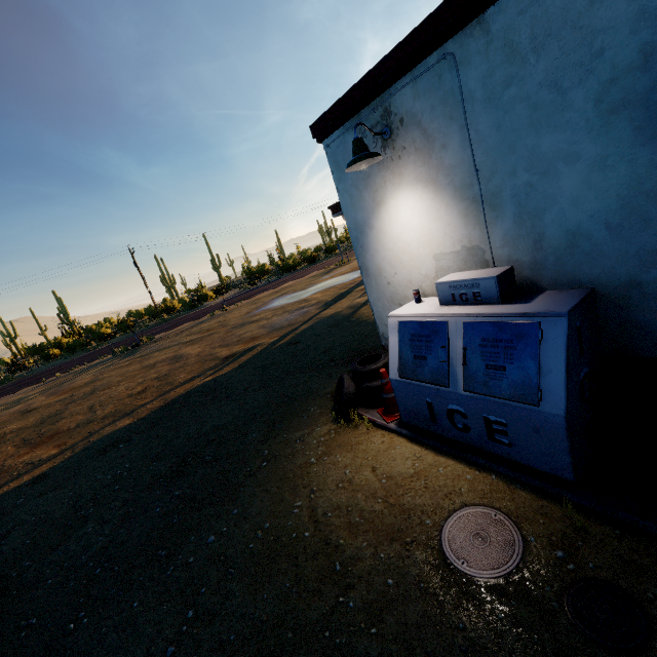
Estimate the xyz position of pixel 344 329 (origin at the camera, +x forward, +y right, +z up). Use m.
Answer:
(10.67, 0.52, -0.02)

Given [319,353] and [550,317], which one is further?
[319,353]

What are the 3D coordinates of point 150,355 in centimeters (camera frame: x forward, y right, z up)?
(1788, -969, -148)

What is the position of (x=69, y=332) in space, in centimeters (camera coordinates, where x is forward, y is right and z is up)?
(5362, -4231, -59)

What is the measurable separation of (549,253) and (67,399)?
1784 cm

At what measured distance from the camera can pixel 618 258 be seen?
274cm

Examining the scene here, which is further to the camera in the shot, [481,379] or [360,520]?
[360,520]

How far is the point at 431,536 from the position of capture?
3.00m

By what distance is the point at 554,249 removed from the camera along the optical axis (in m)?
3.08

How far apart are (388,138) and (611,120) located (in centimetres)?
219

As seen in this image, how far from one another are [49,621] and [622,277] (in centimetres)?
684

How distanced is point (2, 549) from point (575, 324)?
844 centimetres

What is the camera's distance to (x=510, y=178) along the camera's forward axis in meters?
3.13

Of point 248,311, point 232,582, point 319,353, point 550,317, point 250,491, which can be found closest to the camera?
point 550,317

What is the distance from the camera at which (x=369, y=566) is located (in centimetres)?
295

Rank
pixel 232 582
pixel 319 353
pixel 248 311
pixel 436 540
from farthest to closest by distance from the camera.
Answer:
pixel 248 311, pixel 319 353, pixel 232 582, pixel 436 540

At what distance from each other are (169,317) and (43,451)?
2765 centimetres

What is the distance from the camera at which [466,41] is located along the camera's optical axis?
9.75ft

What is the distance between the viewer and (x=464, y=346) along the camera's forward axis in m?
3.36

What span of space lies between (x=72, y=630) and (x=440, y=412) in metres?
4.63

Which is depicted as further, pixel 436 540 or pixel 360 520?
pixel 360 520

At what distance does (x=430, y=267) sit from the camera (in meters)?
4.25

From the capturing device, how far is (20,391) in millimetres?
20047
